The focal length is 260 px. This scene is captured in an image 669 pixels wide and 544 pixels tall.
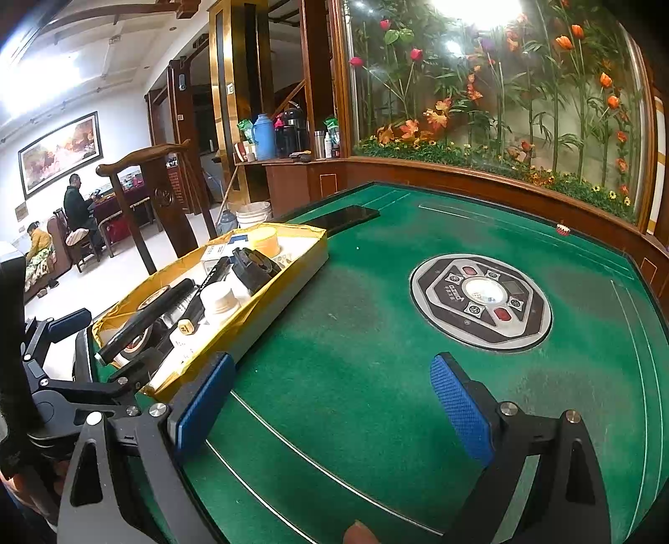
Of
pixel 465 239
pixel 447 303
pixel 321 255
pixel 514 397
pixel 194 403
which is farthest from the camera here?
pixel 465 239

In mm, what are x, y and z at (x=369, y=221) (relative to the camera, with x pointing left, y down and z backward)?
(-69, -116, -484)

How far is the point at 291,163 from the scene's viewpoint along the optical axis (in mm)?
1508

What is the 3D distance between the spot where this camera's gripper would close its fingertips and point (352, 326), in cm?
12.5

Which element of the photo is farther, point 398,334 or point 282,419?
point 398,334

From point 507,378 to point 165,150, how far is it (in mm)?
1073

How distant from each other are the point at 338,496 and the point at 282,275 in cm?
20.4

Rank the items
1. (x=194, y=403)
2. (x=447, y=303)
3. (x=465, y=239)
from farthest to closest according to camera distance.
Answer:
(x=465, y=239), (x=447, y=303), (x=194, y=403)

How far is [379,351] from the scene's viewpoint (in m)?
0.223

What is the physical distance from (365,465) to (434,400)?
0.074 metres

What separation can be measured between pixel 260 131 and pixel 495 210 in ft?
5.526

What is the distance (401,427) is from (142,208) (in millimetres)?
4285

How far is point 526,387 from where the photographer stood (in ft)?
0.538

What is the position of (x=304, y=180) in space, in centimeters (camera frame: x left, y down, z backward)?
(18.4, -64.1, -153.4)

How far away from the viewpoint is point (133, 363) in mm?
126

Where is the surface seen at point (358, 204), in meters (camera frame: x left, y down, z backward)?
(-0.057, -0.177, -0.575)

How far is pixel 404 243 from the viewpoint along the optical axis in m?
0.399

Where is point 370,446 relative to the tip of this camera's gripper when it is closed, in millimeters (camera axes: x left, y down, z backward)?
(-25, 77, -21)

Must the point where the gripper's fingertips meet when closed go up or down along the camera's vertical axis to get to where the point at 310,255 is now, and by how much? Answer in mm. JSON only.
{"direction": "up", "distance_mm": 68}

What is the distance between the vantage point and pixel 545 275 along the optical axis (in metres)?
0.294

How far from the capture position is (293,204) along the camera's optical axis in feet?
5.592

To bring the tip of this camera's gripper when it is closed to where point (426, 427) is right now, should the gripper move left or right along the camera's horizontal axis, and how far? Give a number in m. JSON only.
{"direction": "right", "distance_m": 0.067}

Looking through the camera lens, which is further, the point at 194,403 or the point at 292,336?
the point at 292,336

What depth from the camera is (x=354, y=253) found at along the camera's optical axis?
0.378 meters

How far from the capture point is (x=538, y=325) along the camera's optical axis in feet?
0.714

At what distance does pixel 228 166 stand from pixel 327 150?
44.60 inches

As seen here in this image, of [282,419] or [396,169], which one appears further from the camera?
[396,169]
